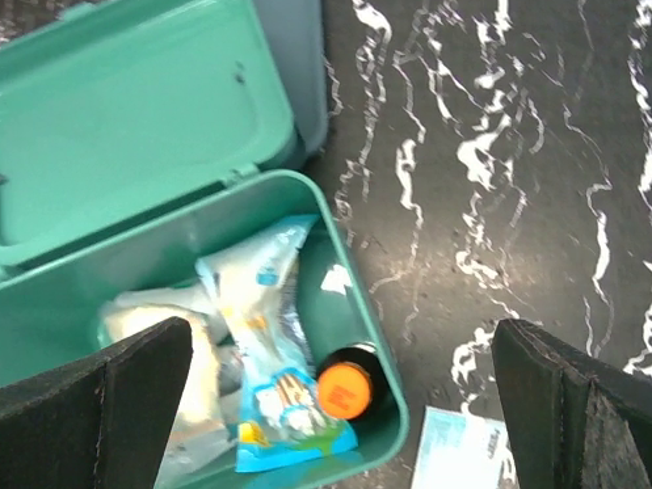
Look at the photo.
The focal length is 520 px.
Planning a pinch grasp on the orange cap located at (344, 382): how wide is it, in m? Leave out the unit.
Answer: 0.029
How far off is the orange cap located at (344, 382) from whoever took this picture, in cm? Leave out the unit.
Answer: 27.7
